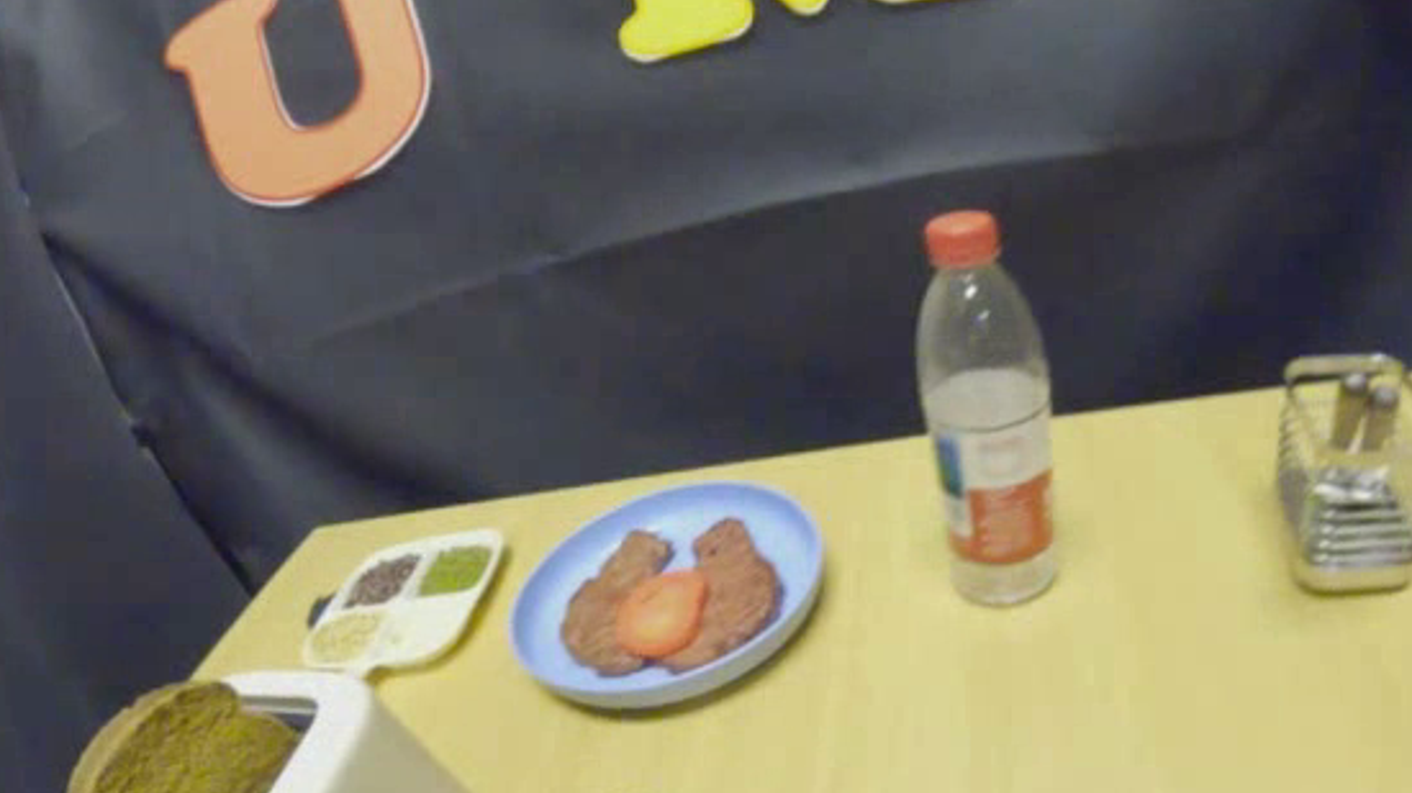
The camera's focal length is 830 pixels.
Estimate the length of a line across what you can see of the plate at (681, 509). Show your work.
Physical span ≈ 21.0 cm
Edge pixels: (519, 661), (819, 533)
Span in the image = √((819 - 519)² + (661 - 533)²) = 326 px
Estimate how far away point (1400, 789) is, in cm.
26.0
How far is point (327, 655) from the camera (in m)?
0.55
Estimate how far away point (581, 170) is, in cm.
65.8
